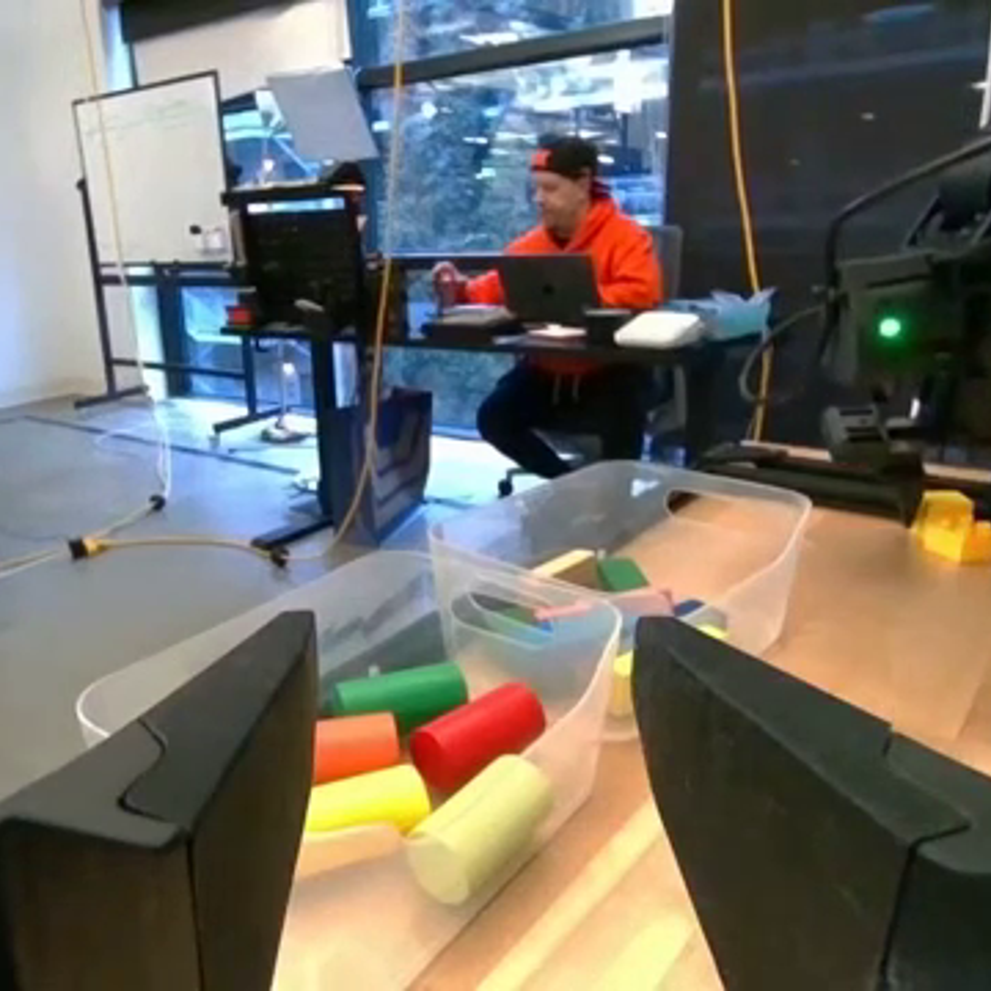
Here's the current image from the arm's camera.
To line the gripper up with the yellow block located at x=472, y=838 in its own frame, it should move 2.5 cm right and 16.8 cm down.
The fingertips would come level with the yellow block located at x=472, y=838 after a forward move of 16.5 cm.
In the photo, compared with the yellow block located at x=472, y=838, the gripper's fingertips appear higher.
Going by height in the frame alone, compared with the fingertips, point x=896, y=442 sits higher.
